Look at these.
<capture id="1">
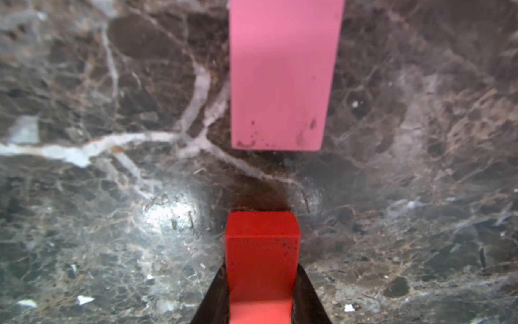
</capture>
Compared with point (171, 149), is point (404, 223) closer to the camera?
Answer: no
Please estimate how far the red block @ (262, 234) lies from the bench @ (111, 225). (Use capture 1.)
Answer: Around 2.7 in.
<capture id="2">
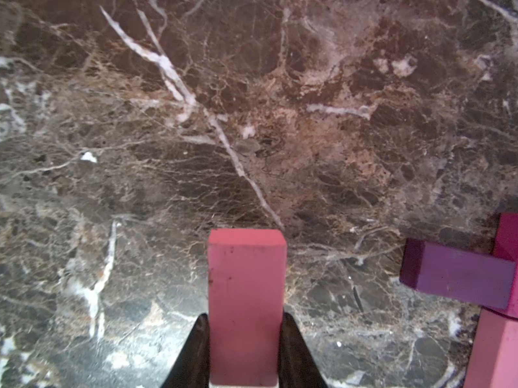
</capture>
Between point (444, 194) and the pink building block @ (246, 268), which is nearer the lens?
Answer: It's the pink building block @ (246, 268).
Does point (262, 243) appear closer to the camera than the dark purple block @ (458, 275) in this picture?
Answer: yes
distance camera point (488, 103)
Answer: 6.3 in, roughly.
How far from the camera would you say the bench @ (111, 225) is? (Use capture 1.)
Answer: The bench @ (111, 225) sits about 3.2 in away.
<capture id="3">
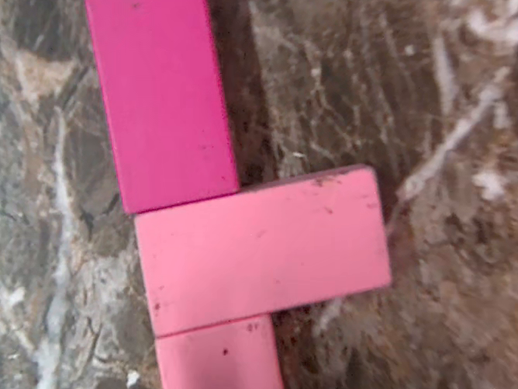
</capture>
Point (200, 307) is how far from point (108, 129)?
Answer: Somewhere around 2.0 in.
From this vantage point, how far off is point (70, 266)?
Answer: I'd say 5.7 in.
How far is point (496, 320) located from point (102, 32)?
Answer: Looks like 5.1 in.
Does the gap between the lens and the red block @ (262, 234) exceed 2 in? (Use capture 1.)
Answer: yes
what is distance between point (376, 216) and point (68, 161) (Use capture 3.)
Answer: Just about 3.2 in.
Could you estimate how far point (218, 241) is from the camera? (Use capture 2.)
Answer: The camera is 3.2 in from point (218, 241).
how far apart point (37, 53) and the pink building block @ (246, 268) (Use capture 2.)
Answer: They're about 6.9 in apart.
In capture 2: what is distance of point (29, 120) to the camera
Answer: 4.9 in from the camera.
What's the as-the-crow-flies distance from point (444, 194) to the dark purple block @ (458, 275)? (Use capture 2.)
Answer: I get 1.9 in.
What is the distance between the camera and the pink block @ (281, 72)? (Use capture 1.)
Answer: 2.1 in, roughly.
